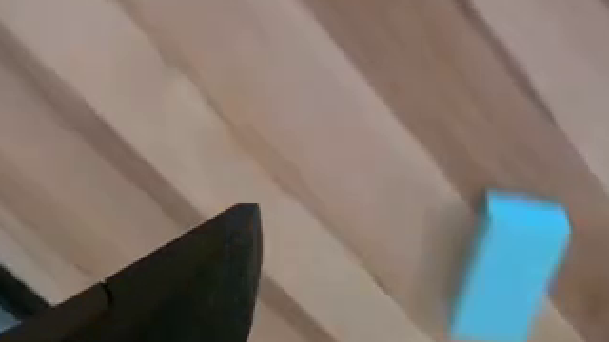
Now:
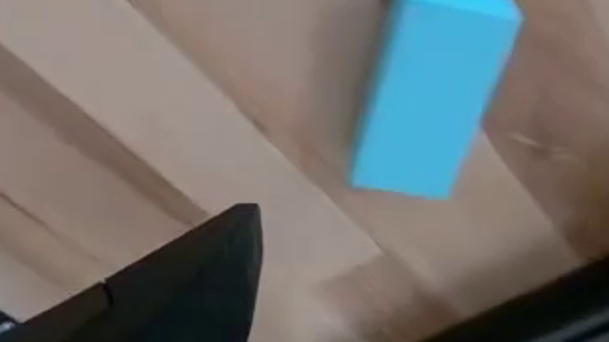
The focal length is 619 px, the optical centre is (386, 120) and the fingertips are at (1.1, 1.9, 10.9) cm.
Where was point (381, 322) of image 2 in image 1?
out of view
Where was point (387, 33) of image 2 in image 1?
[478, 234]
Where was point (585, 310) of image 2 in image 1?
out of view
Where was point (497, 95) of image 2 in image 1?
[557, 276]
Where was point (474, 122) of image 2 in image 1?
[541, 290]
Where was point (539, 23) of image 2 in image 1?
[585, 232]
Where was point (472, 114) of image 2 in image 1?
[539, 285]
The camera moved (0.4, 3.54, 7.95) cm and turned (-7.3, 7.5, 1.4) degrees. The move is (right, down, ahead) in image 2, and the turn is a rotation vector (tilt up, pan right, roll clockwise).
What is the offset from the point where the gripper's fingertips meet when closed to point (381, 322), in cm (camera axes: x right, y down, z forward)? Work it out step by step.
Match in image 1: out of view, so can't triangulate
Depth by eye ~ 24.9 cm
Right of the camera = (x - centre x) * depth / focal length = (381 - 386) * 24.9 / 619 = -0.2 cm
Down from the camera = (y - centre y) * depth / focal length = (322 - 120) * 24.9 / 619 = 8.1 cm
Offset = (right, down, depth) - fingertips = (-0.2, 8.1, 24.9) - (1.1, 1.9, 10.9) = (-1.3, 6.2, 14.0) cm
Between the fingers? no
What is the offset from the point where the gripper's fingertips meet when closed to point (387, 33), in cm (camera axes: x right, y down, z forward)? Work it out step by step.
Match in image 1: (478, 234)
Lens distortion: small
Corrected for the turn = (478, 234) rotated by (7.3, -7.5, -1.4) degrees = (397, 152)
Parallax in y = 152 - 33 = 119 px
Pixels from centre = 152 - 120 = 32 px
Depth = (focal length * move down - pixels from centre * move ahead) / parallax = (619 * 3.54 - 32 * 7.95) / 119 = (2191.26 - 254.4) / 119 = 1936.86 / 119 = 16.3 cm
Right of the camera = (x - centre x) * depth / focal length = (387 - 386) * 16.3 / 619 = 0.0 cm
Down from the camera = (y - centre y) * depth / focal length = (33 - 120) * 16.3 / 619 = -2.3 cm
Offset = (right, down, depth) - fingertips = (0.0, -2.3, 16.3) - (1.1, 1.9, 10.9) = (-1.1, -4.2, 5.4) cm
Between the fingers? no
